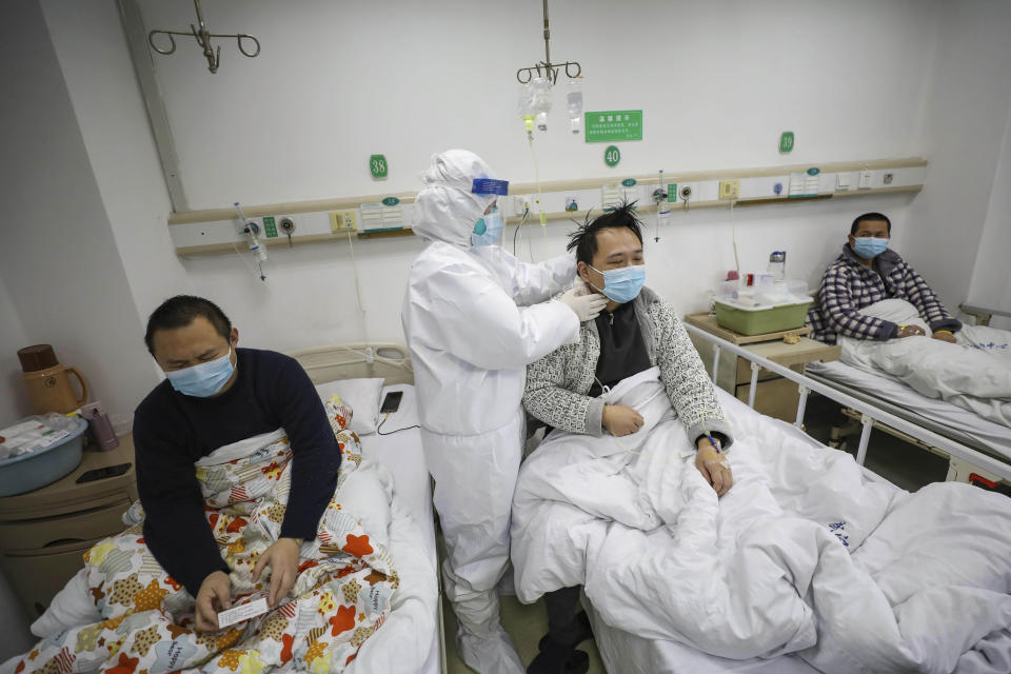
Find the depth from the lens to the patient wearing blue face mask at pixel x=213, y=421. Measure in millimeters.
About 1141 mm
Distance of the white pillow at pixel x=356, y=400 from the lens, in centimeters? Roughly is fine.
About 182 cm
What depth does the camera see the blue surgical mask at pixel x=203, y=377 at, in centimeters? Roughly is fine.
About 108 cm
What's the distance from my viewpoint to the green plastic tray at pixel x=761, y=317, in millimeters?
About 1934 mm
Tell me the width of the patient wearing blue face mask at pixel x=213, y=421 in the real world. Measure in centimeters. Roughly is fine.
About 42 cm
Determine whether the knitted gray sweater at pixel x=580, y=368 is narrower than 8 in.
No
